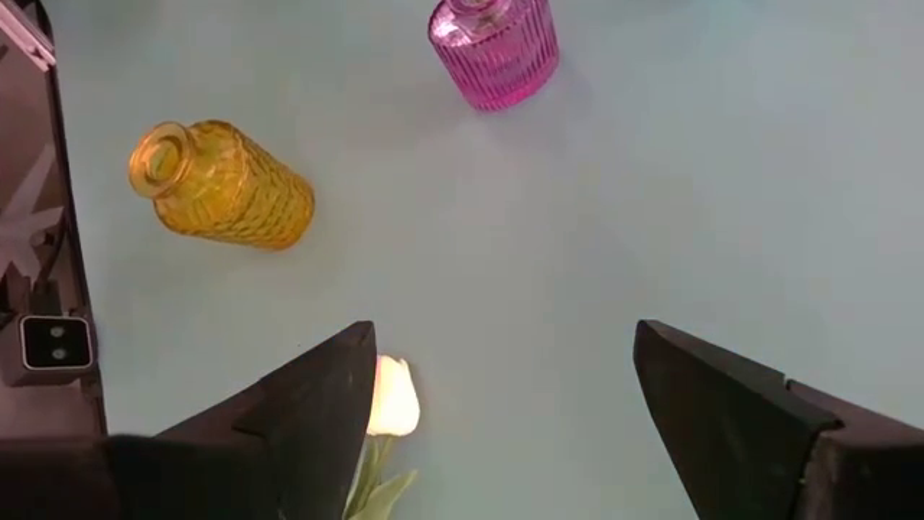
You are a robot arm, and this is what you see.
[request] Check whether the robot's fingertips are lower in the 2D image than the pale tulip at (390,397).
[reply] no
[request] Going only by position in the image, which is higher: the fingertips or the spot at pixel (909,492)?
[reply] the fingertips
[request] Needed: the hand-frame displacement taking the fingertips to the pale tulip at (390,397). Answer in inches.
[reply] 2.3 in to the left, 4.5 in down, 5.2 in forward
